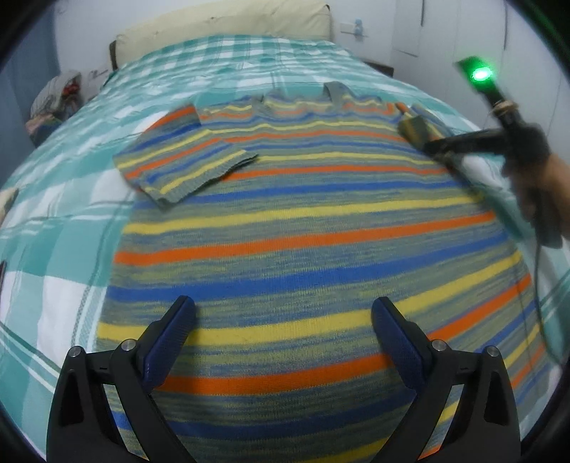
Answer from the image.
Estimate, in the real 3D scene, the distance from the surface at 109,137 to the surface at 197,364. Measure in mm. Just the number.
414
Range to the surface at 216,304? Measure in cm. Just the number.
11.3
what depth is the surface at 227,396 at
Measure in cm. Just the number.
8.3
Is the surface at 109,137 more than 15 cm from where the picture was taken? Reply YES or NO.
YES
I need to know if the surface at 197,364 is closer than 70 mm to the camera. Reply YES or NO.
NO
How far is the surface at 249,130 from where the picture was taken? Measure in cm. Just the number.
24.0
